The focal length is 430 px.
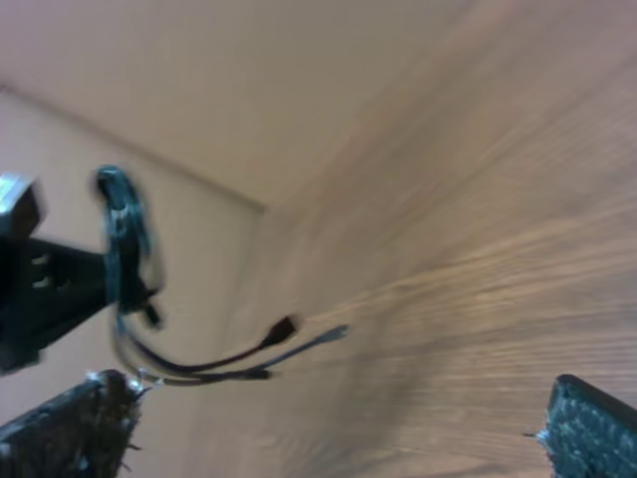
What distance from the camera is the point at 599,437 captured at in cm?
7.4

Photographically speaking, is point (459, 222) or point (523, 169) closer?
point (523, 169)

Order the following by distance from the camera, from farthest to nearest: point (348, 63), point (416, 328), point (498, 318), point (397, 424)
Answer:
point (348, 63) > point (416, 328) > point (397, 424) > point (498, 318)

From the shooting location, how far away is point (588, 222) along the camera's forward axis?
26.8 cm

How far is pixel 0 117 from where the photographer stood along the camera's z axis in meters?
0.990

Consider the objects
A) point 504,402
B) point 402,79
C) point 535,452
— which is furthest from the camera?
point 402,79

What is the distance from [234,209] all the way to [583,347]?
1.009 m

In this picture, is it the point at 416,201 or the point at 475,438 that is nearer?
the point at 475,438

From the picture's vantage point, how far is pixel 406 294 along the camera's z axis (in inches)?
16.64

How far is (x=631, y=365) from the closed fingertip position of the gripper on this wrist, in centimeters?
20.1

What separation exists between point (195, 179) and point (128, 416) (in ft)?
3.582

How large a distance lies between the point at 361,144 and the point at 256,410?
446 millimetres

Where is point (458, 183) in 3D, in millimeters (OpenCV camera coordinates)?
(137, -54, 411)

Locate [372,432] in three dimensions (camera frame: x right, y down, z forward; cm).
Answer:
(5.0, 17.7, 39.2)

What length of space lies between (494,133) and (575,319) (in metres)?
0.202

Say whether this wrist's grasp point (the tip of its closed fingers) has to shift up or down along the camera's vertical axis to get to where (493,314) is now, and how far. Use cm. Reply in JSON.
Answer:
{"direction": "down", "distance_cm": 2.2}

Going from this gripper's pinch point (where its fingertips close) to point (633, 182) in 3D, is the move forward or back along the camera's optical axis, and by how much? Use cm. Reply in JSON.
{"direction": "forward", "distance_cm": 15.5}

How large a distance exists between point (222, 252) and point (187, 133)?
0.318m

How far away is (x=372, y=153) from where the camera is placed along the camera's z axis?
63.3cm

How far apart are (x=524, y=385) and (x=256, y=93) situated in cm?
67.9

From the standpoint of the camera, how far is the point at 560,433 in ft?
0.287

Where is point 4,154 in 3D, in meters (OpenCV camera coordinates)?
(-0.681, -0.184, 0.974)

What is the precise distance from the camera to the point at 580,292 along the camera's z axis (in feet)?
0.838

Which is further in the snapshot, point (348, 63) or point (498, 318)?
point (348, 63)

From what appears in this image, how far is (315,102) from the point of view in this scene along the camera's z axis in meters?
0.778

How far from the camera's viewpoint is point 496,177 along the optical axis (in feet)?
1.194

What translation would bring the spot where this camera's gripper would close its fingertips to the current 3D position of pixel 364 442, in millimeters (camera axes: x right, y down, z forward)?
(37, 154, 301)
